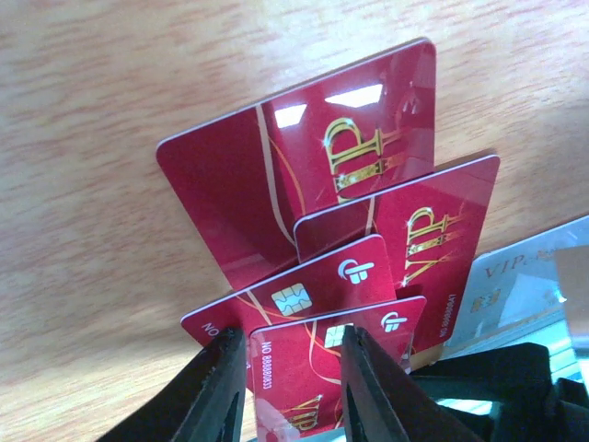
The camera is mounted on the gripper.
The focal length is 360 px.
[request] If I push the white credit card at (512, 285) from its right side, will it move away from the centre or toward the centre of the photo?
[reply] toward the centre
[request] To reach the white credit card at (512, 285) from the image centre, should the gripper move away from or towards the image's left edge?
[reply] away from
